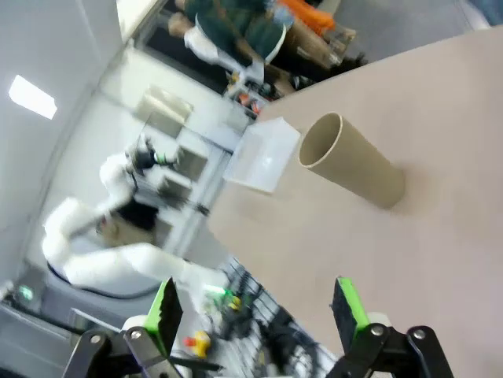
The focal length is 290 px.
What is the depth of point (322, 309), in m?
0.435
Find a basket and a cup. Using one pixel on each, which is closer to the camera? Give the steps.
Basket: at (265, 154), depth: about 80.6 cm
Cup: at (351, 161), depth: about 34.6 cm
Compare the depths: 34.6 < 80.6
Closer: cup
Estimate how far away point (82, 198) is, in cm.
354.5
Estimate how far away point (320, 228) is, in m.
0.537
